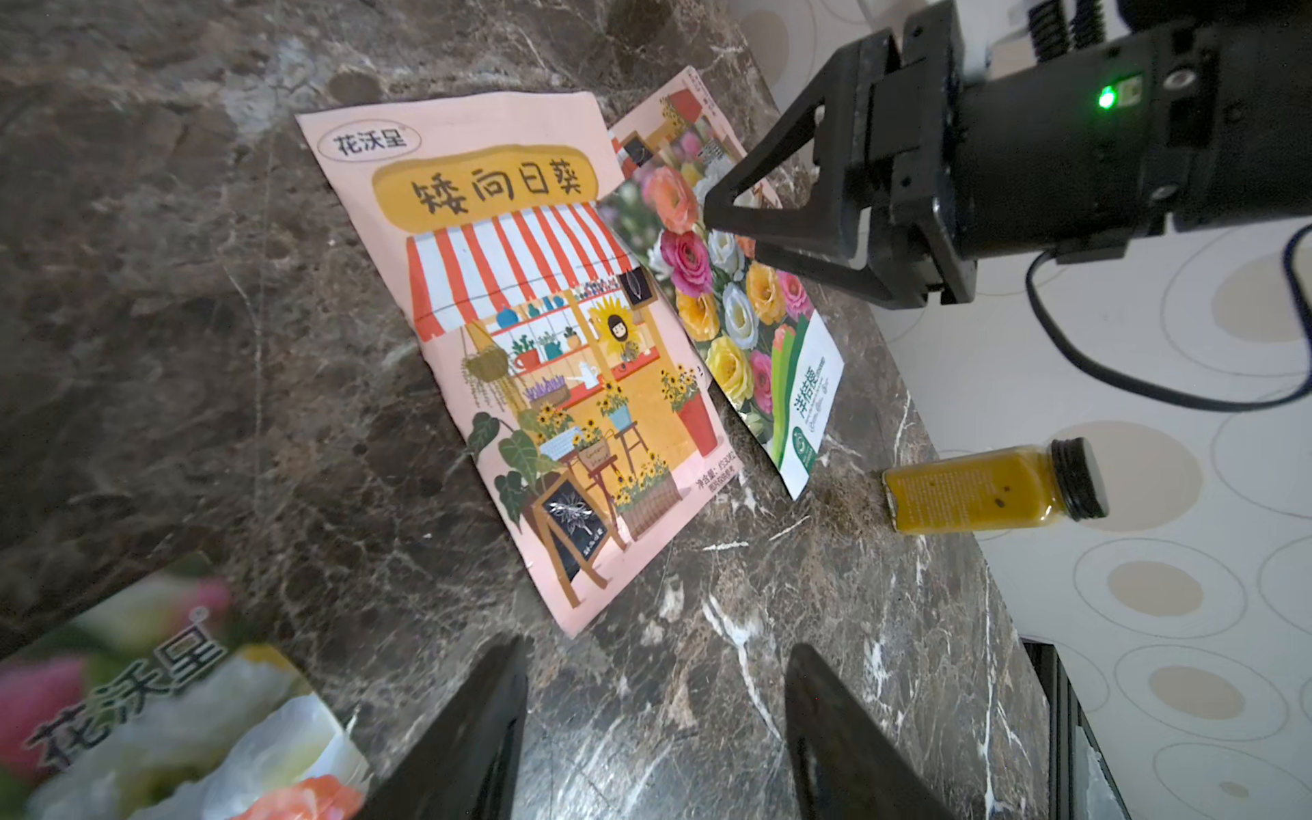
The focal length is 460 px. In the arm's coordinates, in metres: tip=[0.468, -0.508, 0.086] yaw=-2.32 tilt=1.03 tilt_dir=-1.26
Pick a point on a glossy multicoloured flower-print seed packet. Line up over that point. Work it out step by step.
Glossy multicoloured flower-print seed packet: pixel (749, 317)
Spot straight below the gripper: (519, 648)
Error right in the image ≈ 0.114 m
Error up in the image ≈ 0.149 m
Image right, in the arm's axes = (cos(yaw), sin(yaw)) = (cos(-2.32), sin(-2.32)) = (-0.681, -0.732)
Image up, in the arm's axes = (-sin(yaw), cos(yaw)) = (0.732, -0.681)
Move = error right × image right + error up × image up = 0.114 × (-0.681, -0.732) + 0.149 × (0.732, -0.681) = (0.031, -0.185) m
Target = tip + move = (0.468, -0.508) + (0.031, -0.185) = (0.499, -0.693) m
Distance to move = √(0.031² + (-0.185)²) = 0.188 m
Lined up before the move (within 0.02 m)? 0.188 ≥ 0.02, so no
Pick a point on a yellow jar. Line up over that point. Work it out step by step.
Yellow jar: pixel (1013, 488)
Spot straight below the gripper: (519, 648)
Error right in the image ≈ 0.259 m
Error up in the image ≈ 0.068 m
Image right, in the arm's axes = (cos(yaw), sin(yaw)) = (cos(-2.32), sin(-2.32)) = (-0.681, -0.732)
Image up, in the arm's axes = (-sin(yaw), cos(yaw)) = (0.732, -0.681)
Move = error right × image right + error up × image up = 0.259 × (-0.681, -0.732) + 0.068 × (0.732, -0.681) = (-0.127, -0.236) m
Target = tip + move = (0.468, -0.508) + (-0.127, -0.236) = (0.341, -0.744) m
Distance to move = √((-0.127)² + (-0.236)²) = 0.268 m
Lined up before the move (within 0.02 m)? 0.268 ≥ 0.02, so no
